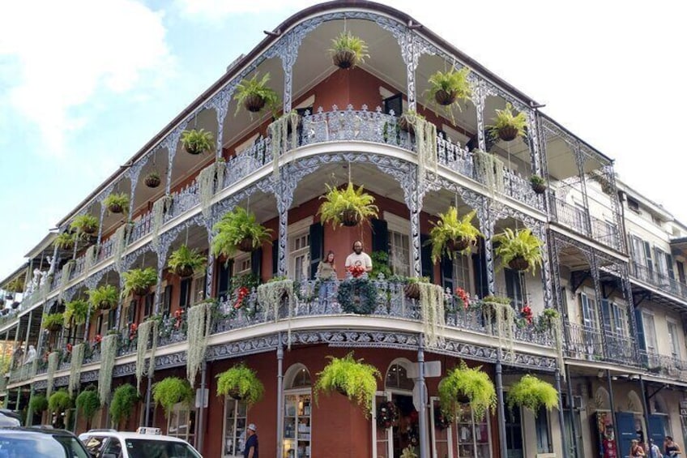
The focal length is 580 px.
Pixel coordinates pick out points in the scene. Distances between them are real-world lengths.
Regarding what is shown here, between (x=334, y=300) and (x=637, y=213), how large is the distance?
18.6 meters

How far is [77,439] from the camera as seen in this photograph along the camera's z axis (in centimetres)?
706

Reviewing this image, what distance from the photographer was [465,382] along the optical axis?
11.3 metres

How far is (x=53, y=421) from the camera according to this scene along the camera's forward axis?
23422 mm

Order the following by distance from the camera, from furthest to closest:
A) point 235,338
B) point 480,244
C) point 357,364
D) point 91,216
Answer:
1. point 91,216
2. point 480,244
3. point 235,338
4. point 357,364

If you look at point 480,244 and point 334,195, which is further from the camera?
point 480,244

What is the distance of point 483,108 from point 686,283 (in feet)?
60.7

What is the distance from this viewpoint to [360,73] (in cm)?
1417

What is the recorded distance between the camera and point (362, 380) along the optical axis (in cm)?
1012

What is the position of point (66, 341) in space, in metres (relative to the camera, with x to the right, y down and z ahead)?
(-12.52, 5.08, 26.12)

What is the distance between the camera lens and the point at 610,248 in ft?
57.2

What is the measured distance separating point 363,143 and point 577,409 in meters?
10.8

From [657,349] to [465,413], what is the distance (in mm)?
12186

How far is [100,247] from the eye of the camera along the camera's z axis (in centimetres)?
2108

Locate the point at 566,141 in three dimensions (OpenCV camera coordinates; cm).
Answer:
(662, -260, 1719)

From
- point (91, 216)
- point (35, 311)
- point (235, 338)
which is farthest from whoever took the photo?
point (35, 311)

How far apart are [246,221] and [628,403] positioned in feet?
48.8

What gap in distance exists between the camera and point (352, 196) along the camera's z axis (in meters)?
11.3

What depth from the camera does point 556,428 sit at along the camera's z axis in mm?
16219

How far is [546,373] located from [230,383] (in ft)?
26.9

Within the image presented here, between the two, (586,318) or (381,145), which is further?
(586,318)

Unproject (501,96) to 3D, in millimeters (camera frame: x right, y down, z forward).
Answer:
(4158, -3467, 15203)

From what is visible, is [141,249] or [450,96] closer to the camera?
[450,96]
